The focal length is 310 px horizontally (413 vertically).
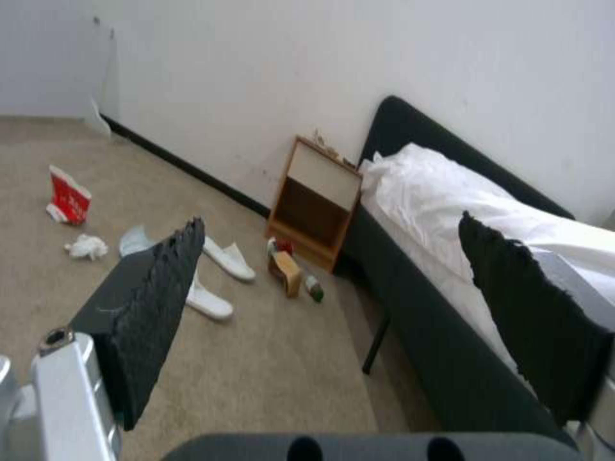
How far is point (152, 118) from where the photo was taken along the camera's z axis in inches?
71.17

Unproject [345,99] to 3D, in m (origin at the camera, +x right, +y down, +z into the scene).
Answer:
(0.221, -0.583, 1.861)

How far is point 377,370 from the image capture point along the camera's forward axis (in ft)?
3.63

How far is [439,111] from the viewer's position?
190.0 centimetres

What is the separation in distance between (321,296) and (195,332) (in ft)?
2.06

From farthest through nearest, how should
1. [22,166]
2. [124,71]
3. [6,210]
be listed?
[124,71]
[22,166]
[6,210]

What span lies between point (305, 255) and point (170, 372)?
3.506 ft

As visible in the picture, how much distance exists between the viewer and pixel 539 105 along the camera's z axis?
1912 mm

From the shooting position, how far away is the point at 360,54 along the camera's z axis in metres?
1.82

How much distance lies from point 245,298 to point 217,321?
0.18 meters

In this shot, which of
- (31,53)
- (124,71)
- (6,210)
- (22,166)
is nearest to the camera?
(6,210)

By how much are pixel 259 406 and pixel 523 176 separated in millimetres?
2068

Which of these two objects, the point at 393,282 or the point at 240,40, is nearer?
the point at 393,282

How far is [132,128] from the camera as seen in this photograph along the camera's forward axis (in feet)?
5.93

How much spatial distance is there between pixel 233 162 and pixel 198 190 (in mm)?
267

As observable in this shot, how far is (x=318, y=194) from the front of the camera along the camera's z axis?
1.66 metres

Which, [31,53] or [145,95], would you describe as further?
[145,95]

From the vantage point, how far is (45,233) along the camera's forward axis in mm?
819

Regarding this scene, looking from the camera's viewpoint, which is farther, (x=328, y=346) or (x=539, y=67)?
(x=539, y=67)

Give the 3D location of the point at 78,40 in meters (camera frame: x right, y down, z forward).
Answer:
(-1.093, -0.674, 1.469)

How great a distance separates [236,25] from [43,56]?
89.9 centimetres

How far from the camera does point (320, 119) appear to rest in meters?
1.87

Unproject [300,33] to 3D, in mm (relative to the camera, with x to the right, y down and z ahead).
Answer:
(-49, -840, 1777)
